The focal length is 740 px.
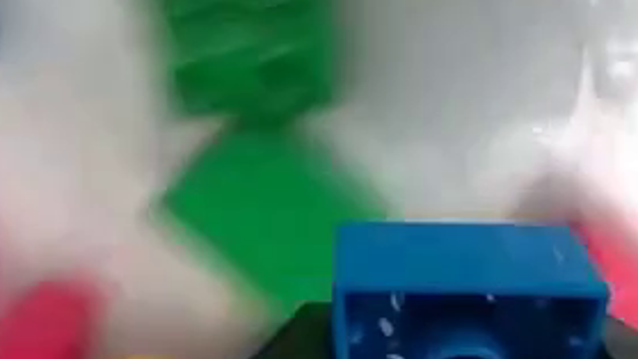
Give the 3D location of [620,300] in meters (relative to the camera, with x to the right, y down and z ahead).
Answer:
(0.056, 0.022, 0.133)

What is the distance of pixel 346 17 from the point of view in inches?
5.87

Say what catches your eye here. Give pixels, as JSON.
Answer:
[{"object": "small square blue block", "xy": [458, 357]}]

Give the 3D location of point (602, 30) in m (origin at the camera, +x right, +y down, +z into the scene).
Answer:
(0.055, -0.029, 0.143)

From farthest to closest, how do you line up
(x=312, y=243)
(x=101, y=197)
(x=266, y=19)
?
(x=101, y=197) → (x=312, y=243) → (x=266, y=19)

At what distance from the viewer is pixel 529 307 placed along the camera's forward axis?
85 millimetres

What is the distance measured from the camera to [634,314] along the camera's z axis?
0.133 meters

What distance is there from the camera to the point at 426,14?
0.147 meters

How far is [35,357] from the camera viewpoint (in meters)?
0.163

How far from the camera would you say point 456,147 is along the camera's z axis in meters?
0.156

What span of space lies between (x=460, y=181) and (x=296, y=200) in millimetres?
36

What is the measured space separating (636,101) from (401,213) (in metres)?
0.054

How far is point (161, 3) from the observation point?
0.131 m

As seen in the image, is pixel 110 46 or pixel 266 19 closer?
pixel 266 19

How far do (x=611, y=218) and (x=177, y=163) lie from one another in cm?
9.6

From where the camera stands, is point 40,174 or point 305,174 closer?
point 305,174

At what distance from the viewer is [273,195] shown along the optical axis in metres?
0.151
